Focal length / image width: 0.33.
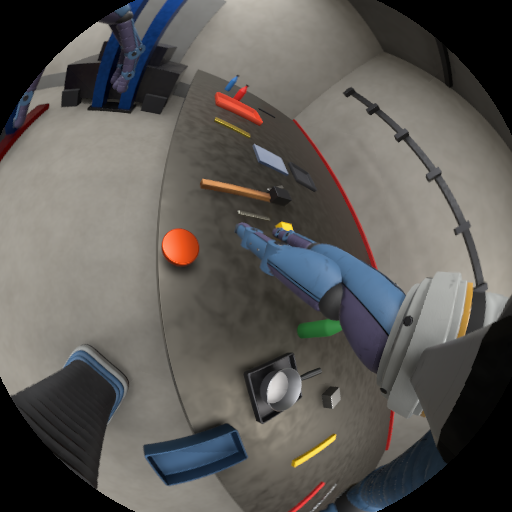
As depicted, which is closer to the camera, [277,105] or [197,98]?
[197,98]

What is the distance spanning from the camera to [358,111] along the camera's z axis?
2.123 m

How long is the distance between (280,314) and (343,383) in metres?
0.536

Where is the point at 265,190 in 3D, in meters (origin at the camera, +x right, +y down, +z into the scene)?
(0.042, -0.288, 0.713)

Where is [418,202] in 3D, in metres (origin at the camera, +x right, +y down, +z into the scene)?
(2.394, -0.788, 1.608)

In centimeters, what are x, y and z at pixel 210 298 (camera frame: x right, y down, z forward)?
(-10.9, 10.1, 38.9)

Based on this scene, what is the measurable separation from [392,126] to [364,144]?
1365mm

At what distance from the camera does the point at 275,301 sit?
50.9 cm

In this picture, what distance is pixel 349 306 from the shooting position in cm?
6.7

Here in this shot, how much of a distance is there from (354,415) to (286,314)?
833mm

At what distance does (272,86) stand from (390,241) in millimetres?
4058

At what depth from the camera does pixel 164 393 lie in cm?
81.3

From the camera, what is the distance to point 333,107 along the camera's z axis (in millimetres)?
2548

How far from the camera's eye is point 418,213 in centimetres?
162.7

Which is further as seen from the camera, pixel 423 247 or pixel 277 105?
pixel 277 105

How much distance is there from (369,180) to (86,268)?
3.712 metres

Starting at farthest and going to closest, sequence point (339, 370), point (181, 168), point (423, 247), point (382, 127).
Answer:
point (382, 127), point (423, 247), point (339, 370), point (181, 168)

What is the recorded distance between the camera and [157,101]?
1.501 meters

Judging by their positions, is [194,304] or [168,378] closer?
[194,304]

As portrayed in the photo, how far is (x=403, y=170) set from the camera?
68.03 inches

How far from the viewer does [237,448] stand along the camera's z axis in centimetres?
23.1

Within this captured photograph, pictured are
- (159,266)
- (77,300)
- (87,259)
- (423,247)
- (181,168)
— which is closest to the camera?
(159,266)

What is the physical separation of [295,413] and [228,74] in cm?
471.4
